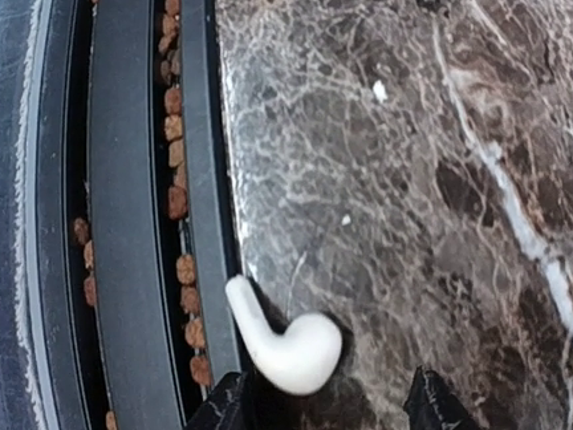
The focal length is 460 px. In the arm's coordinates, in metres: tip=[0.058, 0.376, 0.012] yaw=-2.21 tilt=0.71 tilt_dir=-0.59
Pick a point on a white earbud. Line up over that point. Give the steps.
White earbud: at (297, 360)
Going straight down, the gripper lands at: (330, 390)
Error right in the picture ~ -0.006 m
Error up in the picture ~ 0.009 m
Picture right, in the arm's axes = (cos(yaw), sin(yaw)) = (cos(-2.21), sin(-2.21)) = (-0.597, -0.803)
Picture up, in the arm's axes = (-sin(yaw), cos(yaw)) = (0.803, -0.597)
Move = error right * picture right + error up * picture up = -0.006 * (-0.597, -0.803) + 0.009 * (0.803, -0.597) = (0.011, -0.001) m
Target = tip + move = (0.058, 0.376) + (0.011, -0.001) = (0.069, 0.375) m
Length of the move = sqrt(0.011**2 + (-0.001)**2) = 0.011 m
Lined up already (within 0.02 m)? 0.011 < 0.02, so yes
